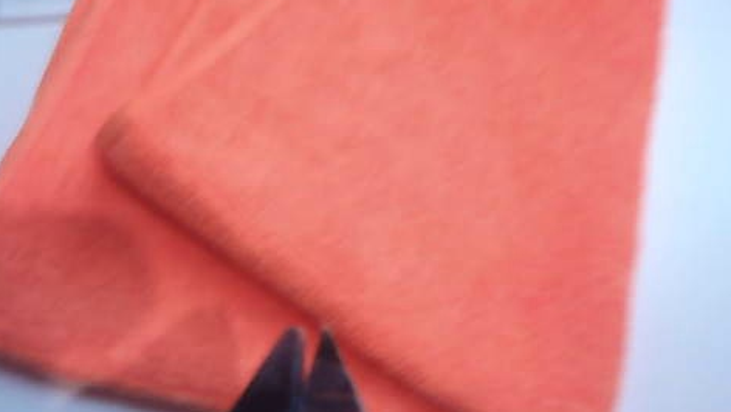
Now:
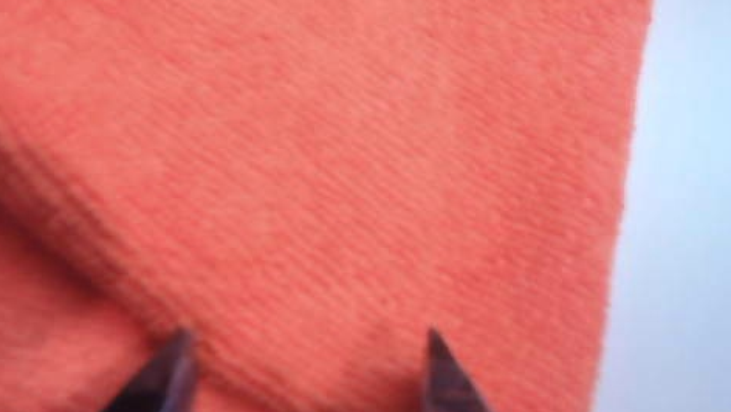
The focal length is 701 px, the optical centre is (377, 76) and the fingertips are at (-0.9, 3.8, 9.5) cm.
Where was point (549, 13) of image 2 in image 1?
[576, 100]
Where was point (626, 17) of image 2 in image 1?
[638, 98]
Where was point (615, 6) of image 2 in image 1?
[628, 90]
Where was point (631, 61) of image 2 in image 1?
[643, 133]
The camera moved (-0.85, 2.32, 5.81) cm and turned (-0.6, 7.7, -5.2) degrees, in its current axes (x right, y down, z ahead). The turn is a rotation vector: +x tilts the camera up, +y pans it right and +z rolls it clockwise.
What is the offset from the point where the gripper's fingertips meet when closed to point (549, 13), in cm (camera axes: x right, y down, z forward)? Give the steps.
Same point in image 1: (576, 100)
Lens distortion: small
Without the rotation = (576, 100) rotated by (0.6, -7.7, 5.2) degrees = (475, 105)
Parallax in y = 105 - 13 = 92 px
Pixels from centre = 105 - 76 = 29 px
Depth = (focal length · move down - pixels from centre · move ahead) / parallax = (701 · 2.32 - 29 · 5.81) / 92 = (1626.32 - 168.49) / 92 = 1457.83 / 92 = 15.8 cm
Right of the camera = (x - centre x) · depth / focal length = (549 - 377) · 15.8 / 701 = 3.9 cm
Down from the camera = (y - centre y) · depth / focal length = (13 - 76) · 15.8 / 701 = -1.4 cm
From the fingertips = (right, down, depth) - fingertips = (3.9, -1.4, 15.8) - (-0.9, 3.8, 9.5) = (4.8, -5.2, 6.3) cm
Would the fingertips close on that exact spot? no
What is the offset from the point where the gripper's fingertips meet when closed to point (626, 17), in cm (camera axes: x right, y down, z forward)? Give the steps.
Same point in image 1: (638, 98)
Lens distortion: small
Without the rotation = (638, 98) rotated by (0.6, -7.7, 5.2) degrees = (533, 108)
Parallax in x = 533 - 626 = -93 px
Pixels from centre = 533 - 377 = 156 px
Depth = (focal length · move right - pixels from centre · move ahead) / parallax = (701 · (-0.85) - 156 · 5.81) / (-93) = (-595.85 - 906.36) / (-93) = -1502.21 / (-93) = 16.2 cm
Right of the camera = (x - centre x) · depth / focal length = (626 - 377) · 16.2 / 701 = 5.8 cm
Down from the camera = (y - centre y) · depth / focal length = (17 - 76) · 16.2 / 701 = -1.4 cm
From the fingertips = (right, down, depth) - fingertips = (5.8, -1.4, 16.2) - (-0.9, 3.8, 9.5) = (6.7, -5.2, 6.7) cm
Would the fingertips close on that exact spot? no
